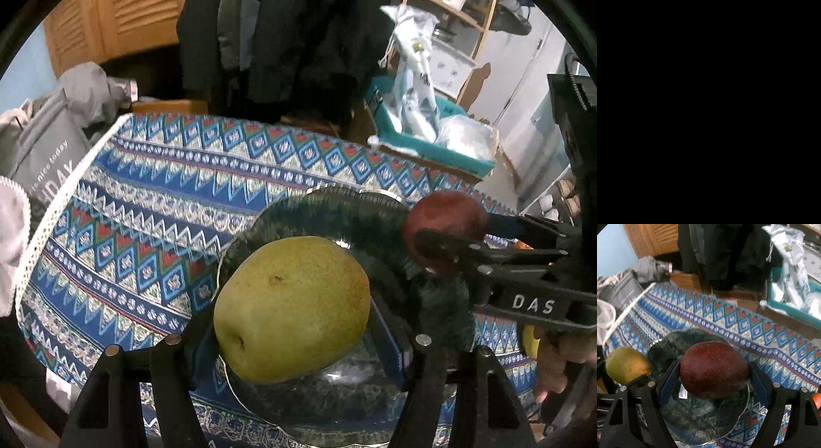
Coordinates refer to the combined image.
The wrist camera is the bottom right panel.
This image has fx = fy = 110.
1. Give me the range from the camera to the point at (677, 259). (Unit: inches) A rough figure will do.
28 in
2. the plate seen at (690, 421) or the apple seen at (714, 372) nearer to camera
The apple
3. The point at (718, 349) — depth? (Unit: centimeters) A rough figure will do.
10 cm
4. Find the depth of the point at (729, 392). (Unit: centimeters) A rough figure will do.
10 cm
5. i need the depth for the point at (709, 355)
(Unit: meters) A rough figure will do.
0.09 m
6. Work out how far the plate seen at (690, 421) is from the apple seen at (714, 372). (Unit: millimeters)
187 mm
